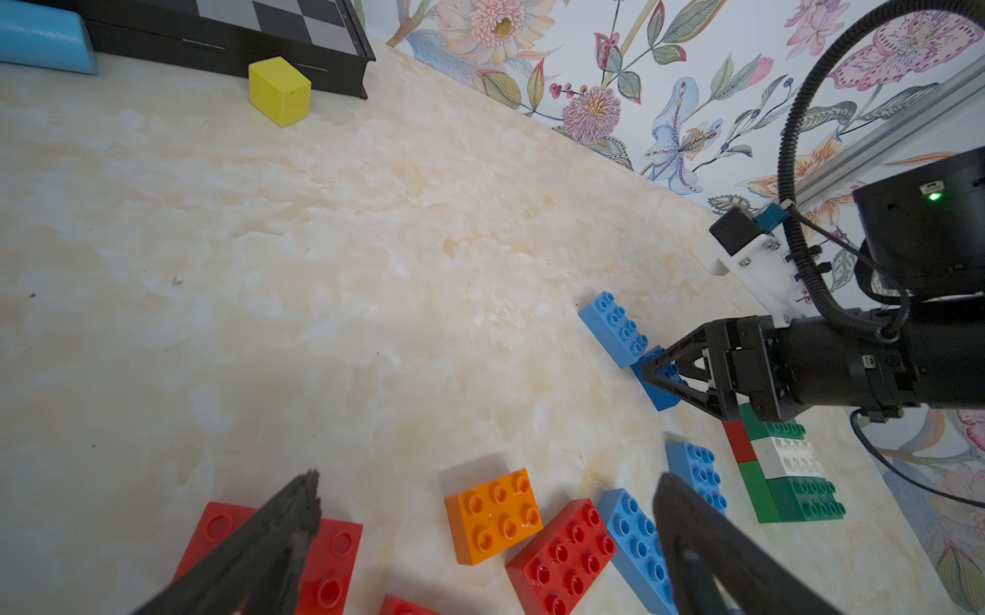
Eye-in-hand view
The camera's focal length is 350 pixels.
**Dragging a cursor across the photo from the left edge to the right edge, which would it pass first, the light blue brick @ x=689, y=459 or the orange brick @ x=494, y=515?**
The orange brick.

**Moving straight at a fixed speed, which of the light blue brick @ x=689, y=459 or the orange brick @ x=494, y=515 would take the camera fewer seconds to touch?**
The orange brick.

